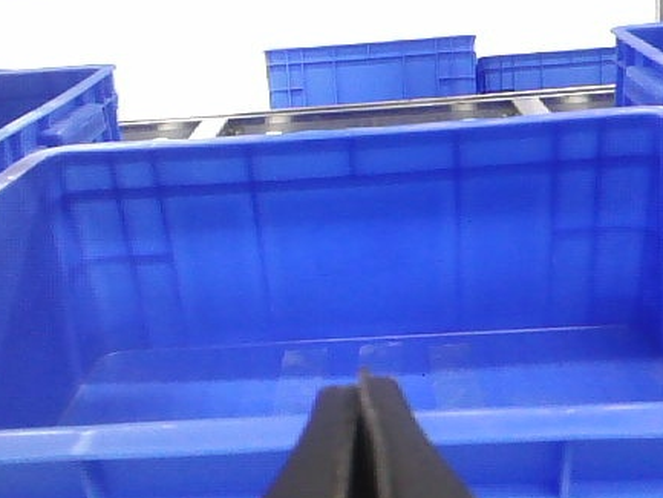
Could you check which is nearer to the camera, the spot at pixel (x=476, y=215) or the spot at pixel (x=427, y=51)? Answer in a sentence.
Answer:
Between the spot at pixel (x=476, y=215) and the spot at pixel (x=427, y=51), the one closer to the camera is the spot at pixel (x=476, y=215).
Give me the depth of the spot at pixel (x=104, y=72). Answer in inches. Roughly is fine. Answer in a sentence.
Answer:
Seen from the camera, the spot at pixel (x=104, y=72) lies at a depth of 31 inches.
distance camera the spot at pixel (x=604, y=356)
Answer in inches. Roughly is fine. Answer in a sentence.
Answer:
The camera is separated from the spot at pixel (x=604, y=356) by 20 inches.
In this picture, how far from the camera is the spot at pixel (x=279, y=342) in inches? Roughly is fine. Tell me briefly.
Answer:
The depth of the spot at pixel (x=279, y=342) is 22 inches.
